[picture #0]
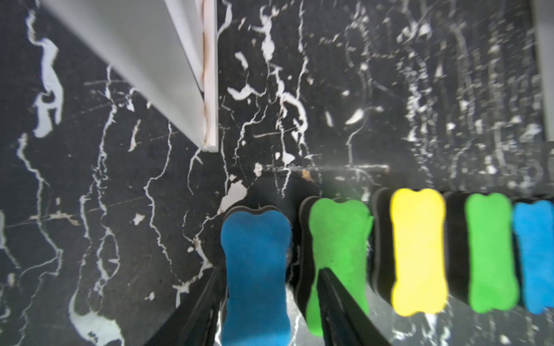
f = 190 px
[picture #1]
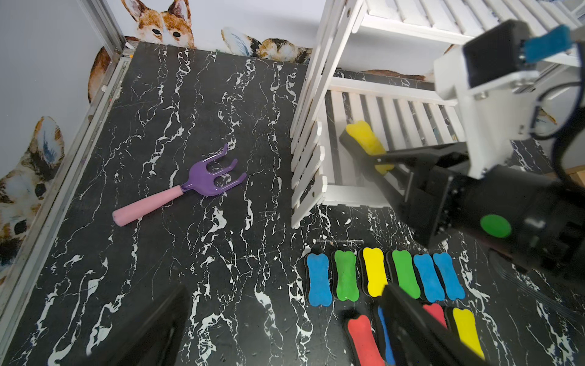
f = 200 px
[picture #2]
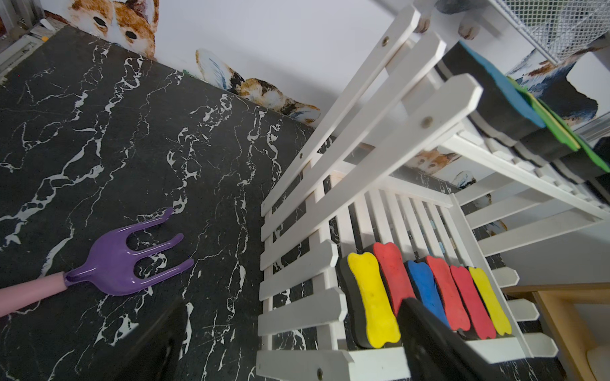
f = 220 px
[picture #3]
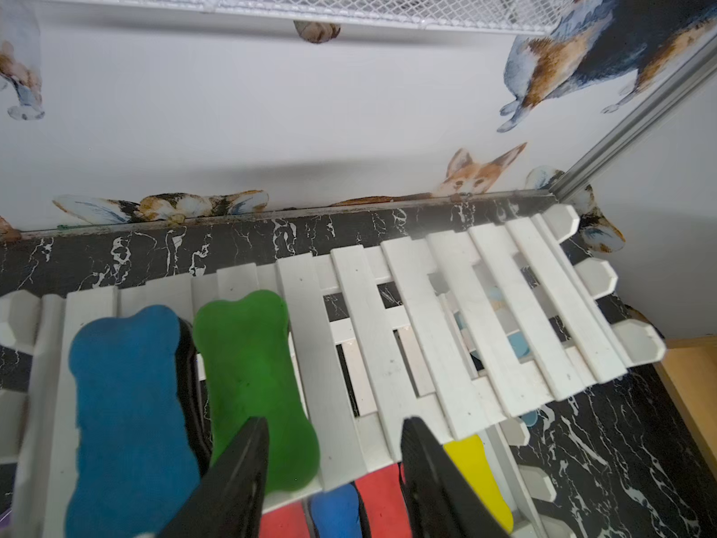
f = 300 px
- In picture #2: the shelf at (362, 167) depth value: 167 mm
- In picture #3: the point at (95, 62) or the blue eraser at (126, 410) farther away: The point at (95, 62)
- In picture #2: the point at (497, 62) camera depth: 477 mm
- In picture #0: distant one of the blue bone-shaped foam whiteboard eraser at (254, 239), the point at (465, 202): The point at (465, 202)
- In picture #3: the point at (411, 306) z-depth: 165 mm
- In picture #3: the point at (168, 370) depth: 105 mm
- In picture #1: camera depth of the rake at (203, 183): 365 mm
